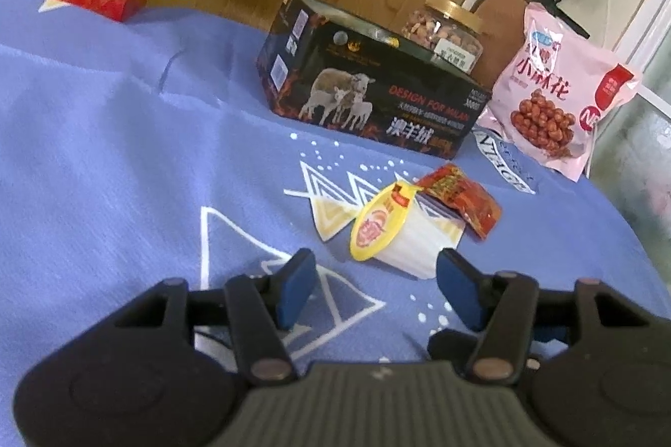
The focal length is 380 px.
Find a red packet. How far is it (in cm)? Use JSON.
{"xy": [460, 199], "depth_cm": 29.4}
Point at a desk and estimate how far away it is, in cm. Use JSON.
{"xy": [95, 151], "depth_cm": 14.6}
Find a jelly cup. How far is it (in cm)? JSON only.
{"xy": [402, 234], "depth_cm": 18.2}
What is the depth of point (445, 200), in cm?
28.8
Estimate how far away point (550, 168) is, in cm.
58.8
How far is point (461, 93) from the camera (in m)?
0.344
